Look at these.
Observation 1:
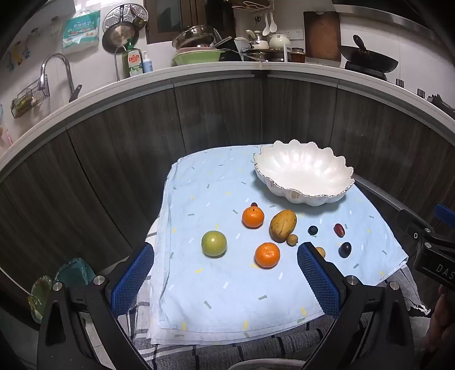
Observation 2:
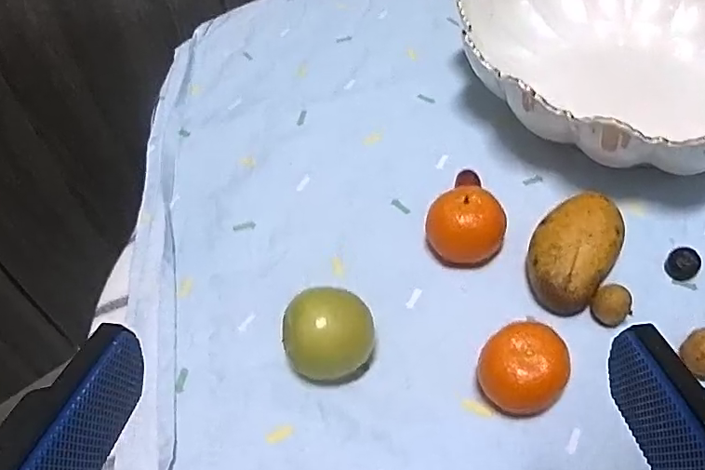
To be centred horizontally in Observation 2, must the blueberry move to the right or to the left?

left

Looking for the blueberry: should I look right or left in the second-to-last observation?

right

